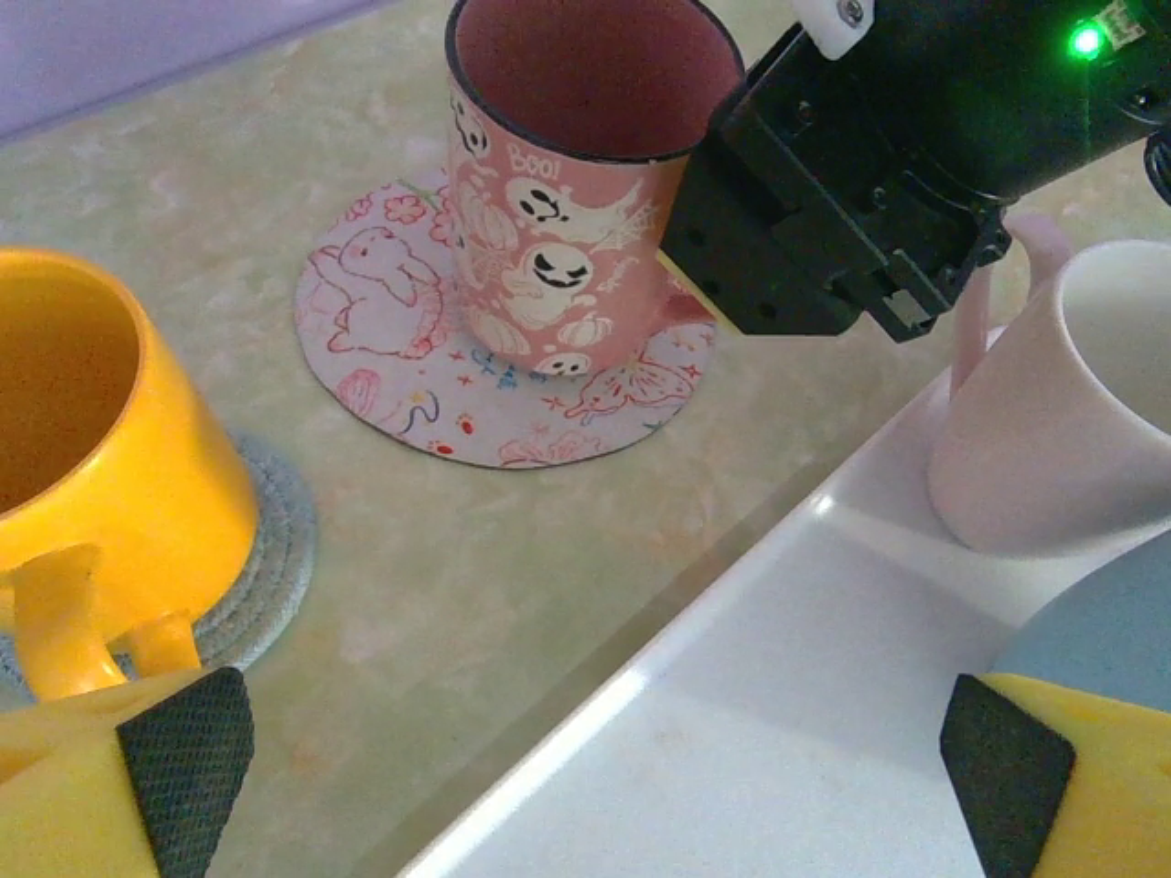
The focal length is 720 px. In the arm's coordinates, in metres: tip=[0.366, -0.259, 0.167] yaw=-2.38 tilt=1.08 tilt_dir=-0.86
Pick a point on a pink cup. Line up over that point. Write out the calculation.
Pink cup: pixel (582, 101)
Spot straight below the gripper: (552, 791)
Error right in the image ≈ -0.001 m
Error up in the image ≈ 0.209 m
Image right, in the arm's axes = (cos(yaw), sin(yaw)) = (cos(-2.38), sin(-2.38)) = (-0.724, -0.690)
Image up, in the arm's axes = (-sin(yaw), cos(yaw)) = (0.690, -0.724)
Move = error right × image right + error up × image up = -0.001 × (-0.724, -0.690) + 0.209 × (0.690, -0.724) = (0.145, -0.151) m
Goal = tip + move = (0.366, -0.259) + (0.145, -0.151) = (0.511, -0.410) m
Distance to move = √(0.145² + (-0.151)²) = 0.209 m
Already lined up (within 0.02 m)? 0.209 ≥ 0.02, so no
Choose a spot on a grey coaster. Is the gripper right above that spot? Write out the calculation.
Grey coaster: pixel (249, 617)
Spot straight below the gripper: (552, 791)
Error right in the image ≈ -0.102 m
Error up in the image ≈ 0.049 m
Image right, in the arm's axes = (cos(yaw), sin(yaw)) = (cos(-2.38), sin(-2.38)) = (-0.724, -0.690)
Image up, in the arm's axes = (-sin(yaw), cos(yaw)) = (0.690, -0.724)
Move = error right × image right + error up × image up = -0.102 × (-0.724, -0.690) + 0.049 × (0.690, -0.724) = (0.108, 0.035) m
Goal = tip + move = (0.366, -0.259) + (0.108, 0.035) = (0.474, -0.224) m
Distance to move = √(0.108² + 0.035²) = 0.114 m
Lined up (within 0.02 m)? 0.114 ≥ 0.02, so no
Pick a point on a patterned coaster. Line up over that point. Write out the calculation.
Patterned coaster: pixel (405, 364)
Spot straight below the gripper: (552, 791)
Error right in the image ≈ -0.067 m
Error up in the image ≈ 0.157 m
Image right, in the arm's axes = (cos(yaw), sin(yaw)) = (cos(-2.38), sin(-2.38)) = (-0.724, -0.690)
Image up, in the arm's axes = (-sin(yaw), cos(yaw)) = (0.690, -0.724)
Move = error right × image right + error up × image up = -0.067 × (-0.724, -0.690) + 0.157 × (0.690, -0.724) = (0.157, -0.067) m
Goal = tip + move = (0.366, -0.259) + (0.157, -0.067) = (0.523, -0.326) m
Distance to move = √(0.157² + (-0.067)²) = 0.171 m
Already lined up (within 0.02 m)? 0.171 ≥ 0.02, so no
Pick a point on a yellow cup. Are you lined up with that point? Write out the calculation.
Yellow cup: pixel (128, 502)
Spot straight below the gripper: (552, 791)
Error right in the image ≈ -0.104 m
Error up in the image ≈ 0.049 m
Image right, in the arm's axes = (cos(yaw), sin(yaw)) = (cos(-2.38), sin(-2.38)) = (-0.724, -0.690)
Image up, in the arm's axes = (-sin(yaw), cos(yaw)) = (0.690, -0.724)
Move = error right × image right + error up × image up = -0.104 × (-0.724, -0.690) + 0.049 × (0.690, -0.724) = (0.109, 0.036) m
Goal = tip + move = (0.366, -0.259) + (0.109, 0.036) = (0.475, -0.223) m
Distance to move = √(0.109² + 0.036²) = 0.115 m
Lined up (within 0.02 m)? 0.115 ≥ 0.02, so no
